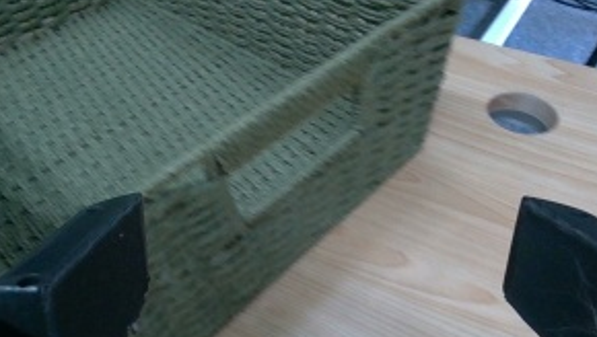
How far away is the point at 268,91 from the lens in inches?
14.48

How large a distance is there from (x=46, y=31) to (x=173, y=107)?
0.200 m

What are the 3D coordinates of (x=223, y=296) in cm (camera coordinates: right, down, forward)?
(-3.7, 6.3, 21.3)

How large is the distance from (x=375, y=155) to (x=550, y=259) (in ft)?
0.599

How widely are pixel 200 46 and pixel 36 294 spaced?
39.0 centimetres

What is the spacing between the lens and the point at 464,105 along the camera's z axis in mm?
349

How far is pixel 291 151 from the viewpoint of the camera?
0.320 m

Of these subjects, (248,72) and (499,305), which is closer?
(499,305)

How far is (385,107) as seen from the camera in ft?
0.780

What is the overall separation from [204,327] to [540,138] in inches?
10.31

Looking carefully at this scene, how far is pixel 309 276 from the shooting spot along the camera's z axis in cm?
25.0

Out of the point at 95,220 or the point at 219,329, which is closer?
the point at 95,220

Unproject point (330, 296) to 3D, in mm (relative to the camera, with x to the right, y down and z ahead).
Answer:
(17, 71, 241)

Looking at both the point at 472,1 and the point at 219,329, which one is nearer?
the point at 219,329

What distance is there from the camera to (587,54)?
1.477 metres

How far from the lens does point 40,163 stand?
31.8cm

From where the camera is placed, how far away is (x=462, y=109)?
1.138 feet

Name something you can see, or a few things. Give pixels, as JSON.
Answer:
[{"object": "handle-slotted basket wall", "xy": [299, 159]}]
